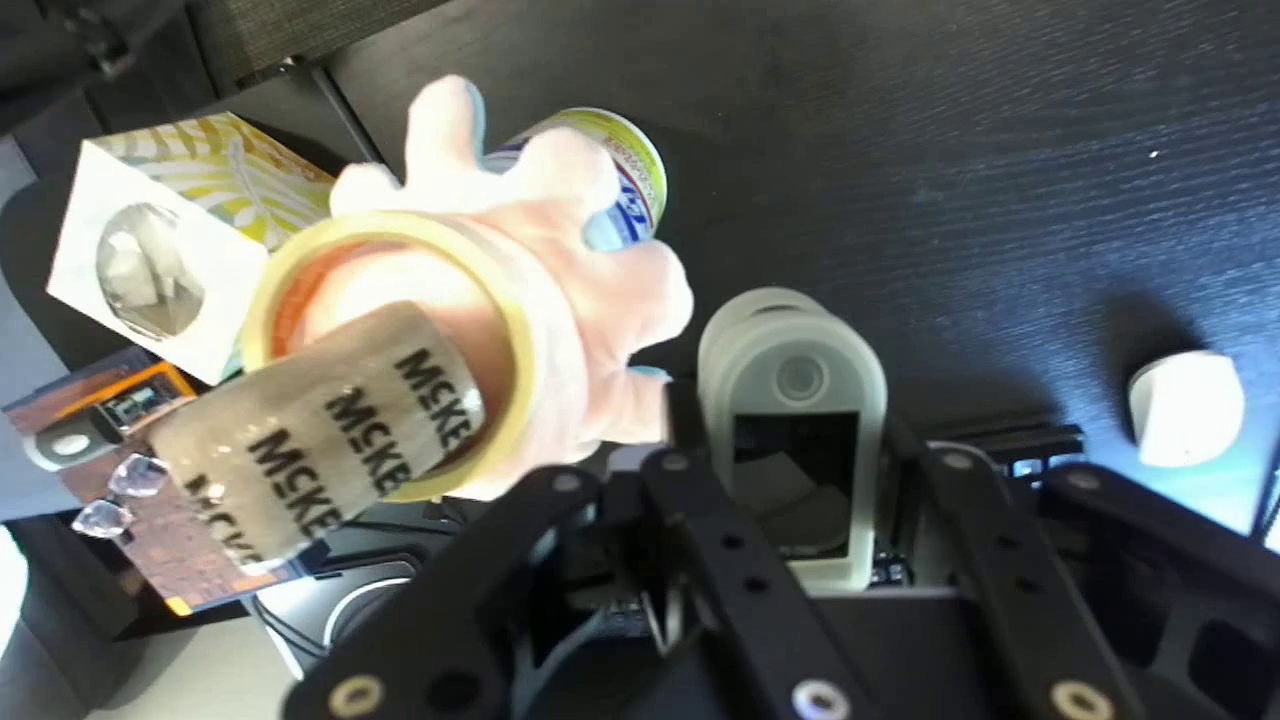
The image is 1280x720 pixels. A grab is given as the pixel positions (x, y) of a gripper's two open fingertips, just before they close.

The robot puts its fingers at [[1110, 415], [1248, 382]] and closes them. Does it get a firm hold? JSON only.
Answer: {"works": true}

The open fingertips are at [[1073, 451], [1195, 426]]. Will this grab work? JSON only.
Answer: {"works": false, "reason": "finger_hits_object"}

